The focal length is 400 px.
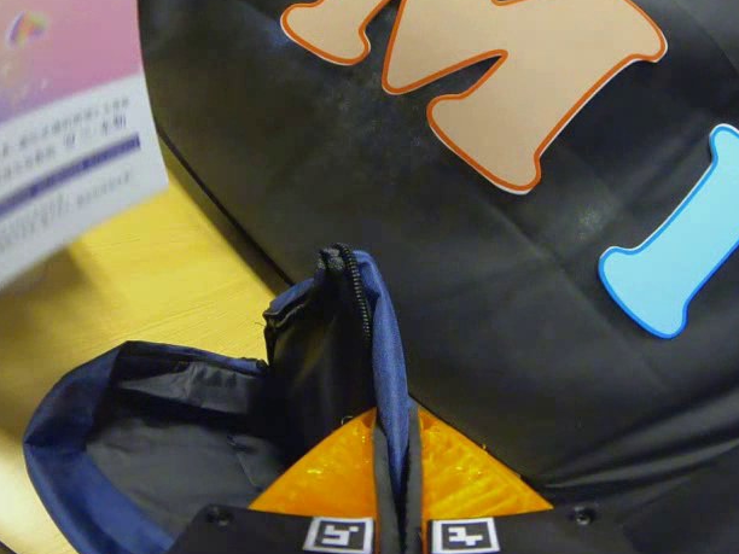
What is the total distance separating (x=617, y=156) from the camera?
0.35m

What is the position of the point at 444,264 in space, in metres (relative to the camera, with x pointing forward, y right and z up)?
(0.483, 0.095, 0.017)

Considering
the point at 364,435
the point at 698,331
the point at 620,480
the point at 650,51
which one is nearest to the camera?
the point at 364,435

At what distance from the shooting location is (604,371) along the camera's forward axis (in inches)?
18.23

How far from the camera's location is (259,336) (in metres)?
0.51

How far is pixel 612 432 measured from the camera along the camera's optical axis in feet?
1.62

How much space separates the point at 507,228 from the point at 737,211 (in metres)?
0.33

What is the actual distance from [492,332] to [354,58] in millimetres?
431

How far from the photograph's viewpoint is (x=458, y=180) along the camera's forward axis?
1.407ft

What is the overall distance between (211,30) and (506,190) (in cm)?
50.1

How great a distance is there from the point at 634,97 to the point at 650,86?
0.03 meters

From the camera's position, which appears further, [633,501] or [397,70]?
[633,501]

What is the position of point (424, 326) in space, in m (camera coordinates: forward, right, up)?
(0.531, 0.075, -0.079)

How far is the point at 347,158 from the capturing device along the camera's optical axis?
18.36 inches

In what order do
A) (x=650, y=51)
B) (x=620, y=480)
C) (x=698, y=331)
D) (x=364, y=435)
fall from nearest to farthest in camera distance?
(x=364, y=435)
(x=650, y=51)
(x=698, y=331)
(x=620, y=480)

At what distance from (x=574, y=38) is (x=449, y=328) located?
43.8 cm

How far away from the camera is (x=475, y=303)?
490 mm

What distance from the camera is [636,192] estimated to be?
0.36m

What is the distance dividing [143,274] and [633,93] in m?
0.61

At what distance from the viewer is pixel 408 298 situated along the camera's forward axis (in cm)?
52.1

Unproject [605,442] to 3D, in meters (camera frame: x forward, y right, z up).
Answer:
(0.504, 0.379, -0.325)
